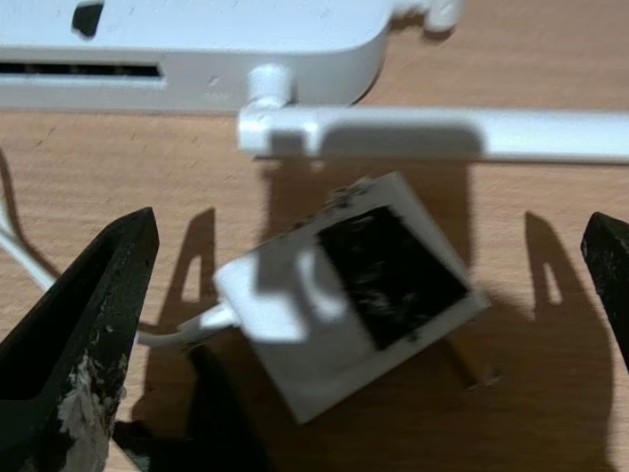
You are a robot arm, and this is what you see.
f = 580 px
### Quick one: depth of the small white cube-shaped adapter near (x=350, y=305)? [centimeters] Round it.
14

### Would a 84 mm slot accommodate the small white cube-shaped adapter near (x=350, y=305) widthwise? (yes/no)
Yes

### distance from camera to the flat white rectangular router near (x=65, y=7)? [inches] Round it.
6

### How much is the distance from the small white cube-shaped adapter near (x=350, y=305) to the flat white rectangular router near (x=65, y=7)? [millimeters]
110

